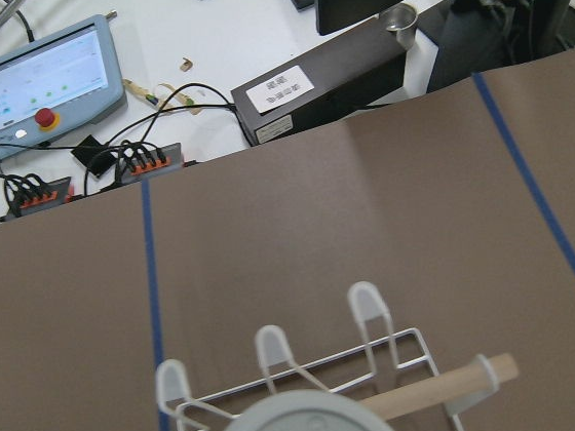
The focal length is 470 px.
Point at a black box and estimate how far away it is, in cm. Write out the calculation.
Position in the image: (355, 68)
Edges: (242, 127), (400, 45)
Apparent size = sqrt((400 - 242)^2 + (127 - 45)^2) = 178 px
Actual size ≈ 23.3 cm
Distance = focal length * actual size / apparent size = 470 * 23.3 / 178 = 61.5 cm
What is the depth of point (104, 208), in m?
0.56
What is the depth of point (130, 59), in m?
0.82
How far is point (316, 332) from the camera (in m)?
0.45
